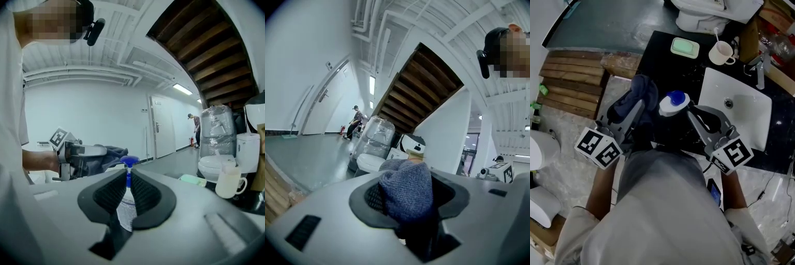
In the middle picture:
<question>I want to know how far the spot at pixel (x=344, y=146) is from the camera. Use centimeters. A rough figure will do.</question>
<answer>220 centimeters.</answer>
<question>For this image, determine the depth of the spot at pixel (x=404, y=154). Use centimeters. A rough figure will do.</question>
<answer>113 centimeters.</answer>
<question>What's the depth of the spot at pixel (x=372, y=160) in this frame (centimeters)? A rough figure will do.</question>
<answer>102 centimeters.</answer>
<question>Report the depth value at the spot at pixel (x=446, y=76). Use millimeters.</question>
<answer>1195 millimeters.</answer>
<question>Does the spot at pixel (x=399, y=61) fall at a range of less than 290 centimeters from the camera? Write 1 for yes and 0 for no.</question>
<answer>1</answer>
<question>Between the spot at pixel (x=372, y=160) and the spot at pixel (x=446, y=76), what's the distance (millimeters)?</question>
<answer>2013 millimeters.</answer>
